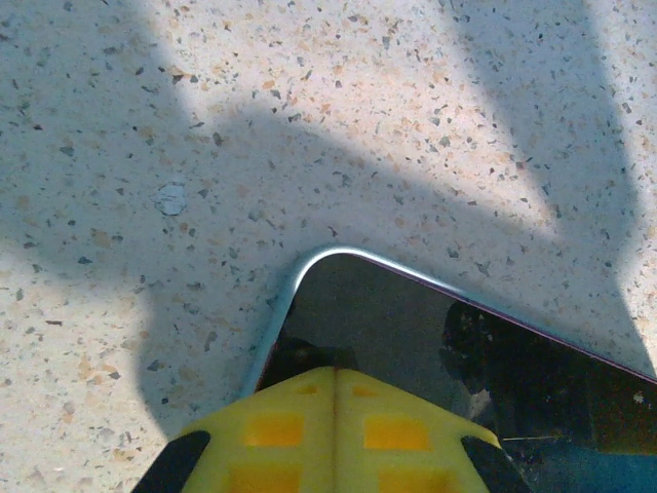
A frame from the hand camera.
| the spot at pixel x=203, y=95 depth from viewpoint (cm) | 10.5 |
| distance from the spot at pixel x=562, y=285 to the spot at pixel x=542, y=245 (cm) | 1.5 |
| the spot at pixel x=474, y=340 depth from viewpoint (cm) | 11.5 |
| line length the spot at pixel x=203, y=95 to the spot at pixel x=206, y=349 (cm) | 6.6 |
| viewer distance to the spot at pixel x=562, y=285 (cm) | 13.3 |
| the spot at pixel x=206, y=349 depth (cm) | 9.9 |
